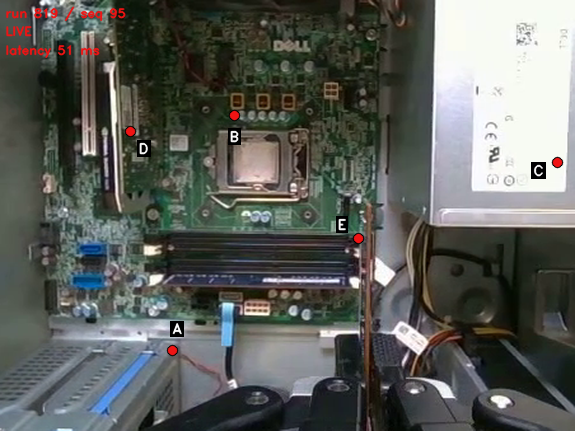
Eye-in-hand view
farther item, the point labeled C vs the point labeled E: the point labeled E
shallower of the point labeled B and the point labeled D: the point labeled D
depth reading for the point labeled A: 39 cm
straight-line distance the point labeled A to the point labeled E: 17 cm
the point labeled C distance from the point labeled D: 24 cm
